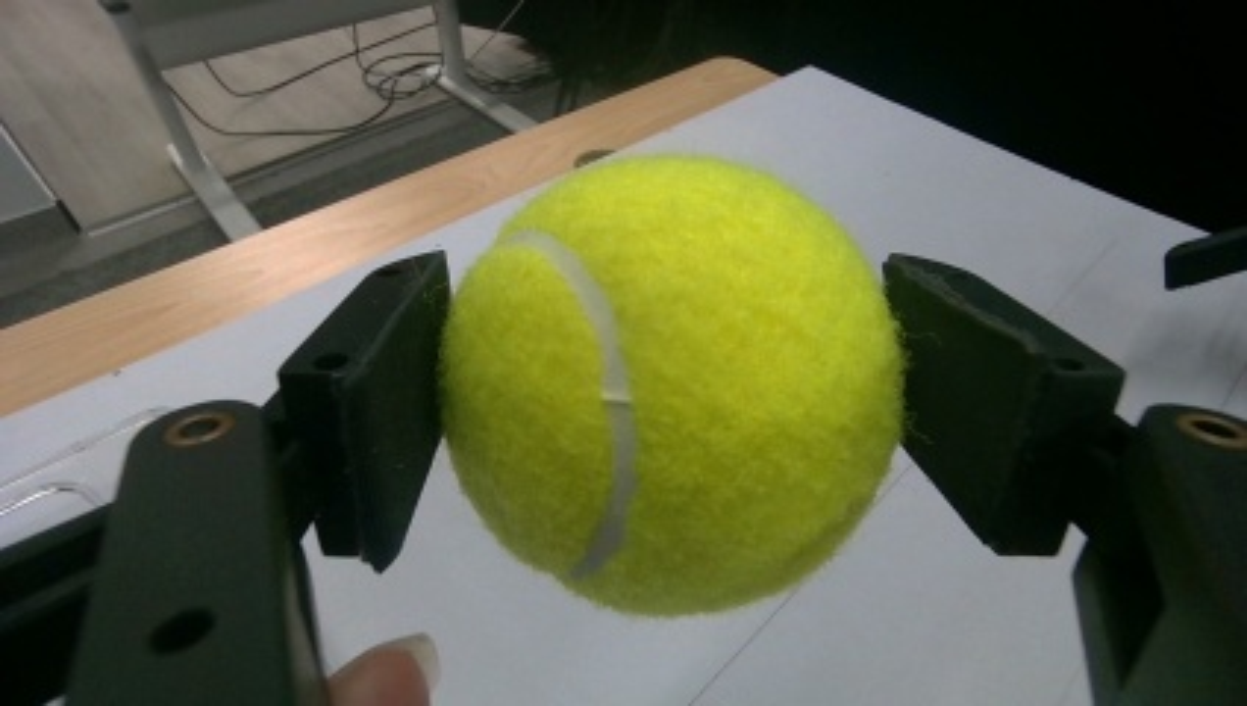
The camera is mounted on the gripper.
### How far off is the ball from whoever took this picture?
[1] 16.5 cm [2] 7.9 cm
2

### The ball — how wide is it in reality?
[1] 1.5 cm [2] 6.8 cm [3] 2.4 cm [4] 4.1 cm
2

